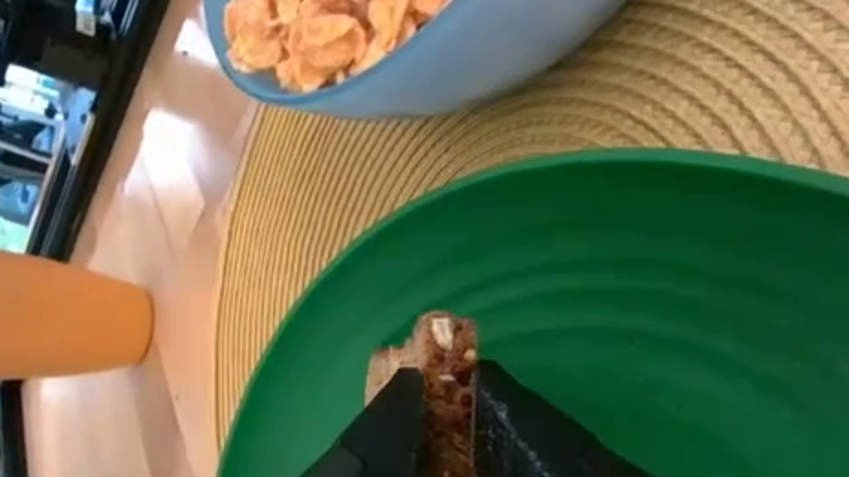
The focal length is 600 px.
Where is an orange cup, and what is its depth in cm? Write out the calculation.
Position in the image: (50, 316)
Edges: (42, 375), (54, 262)
Size in pixels = sqrt((54 - 42)^2 + (375 - 262)^2) = 114 px
Real size ≈ 6.7 cm
Depth = focal length * real size / size in pixels = 600 * 6.7 / 114 = 35.3 cm
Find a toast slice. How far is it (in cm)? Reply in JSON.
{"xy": [446, 362], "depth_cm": 10.1}
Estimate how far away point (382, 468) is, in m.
0.067
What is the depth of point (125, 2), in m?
0.451
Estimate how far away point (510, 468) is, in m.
0.074
